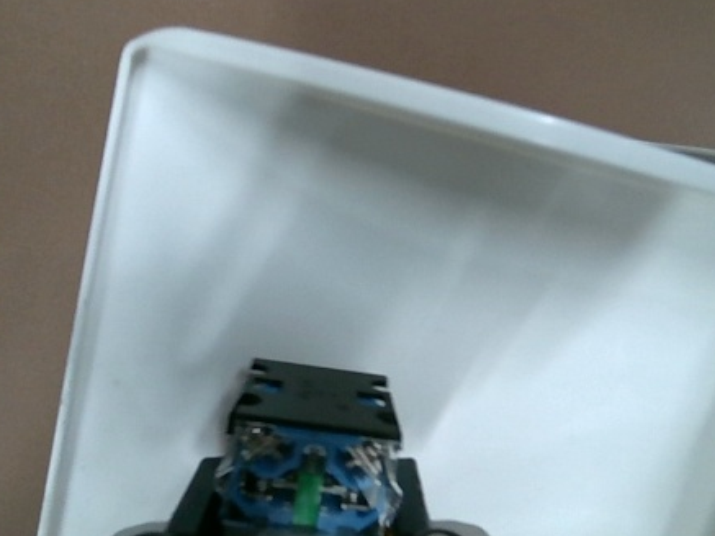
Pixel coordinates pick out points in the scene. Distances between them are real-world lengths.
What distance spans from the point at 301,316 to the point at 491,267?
0.05 m

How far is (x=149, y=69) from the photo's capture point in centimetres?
15.5

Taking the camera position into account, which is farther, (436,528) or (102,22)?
(102,22)

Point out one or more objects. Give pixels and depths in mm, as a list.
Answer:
- white drawer floor [444,259]: 170 mm

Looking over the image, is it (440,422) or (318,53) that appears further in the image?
(318,53)

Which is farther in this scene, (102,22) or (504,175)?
(102,22)

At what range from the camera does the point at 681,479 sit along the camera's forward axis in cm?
20.0

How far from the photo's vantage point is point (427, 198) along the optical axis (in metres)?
0.17

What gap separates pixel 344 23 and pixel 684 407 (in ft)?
0.69

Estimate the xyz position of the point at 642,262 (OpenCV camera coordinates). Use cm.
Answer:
(7.9, -0.2, 17.6)

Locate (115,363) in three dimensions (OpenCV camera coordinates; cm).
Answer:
(-6.5, 2.6, 17.0)

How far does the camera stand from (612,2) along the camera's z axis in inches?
12.60

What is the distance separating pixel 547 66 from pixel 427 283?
200 mm

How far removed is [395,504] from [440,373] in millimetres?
52

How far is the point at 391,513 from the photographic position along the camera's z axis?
130 millimetres

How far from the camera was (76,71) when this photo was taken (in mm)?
266

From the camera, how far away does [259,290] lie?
0.17 m

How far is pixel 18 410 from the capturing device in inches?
11.99
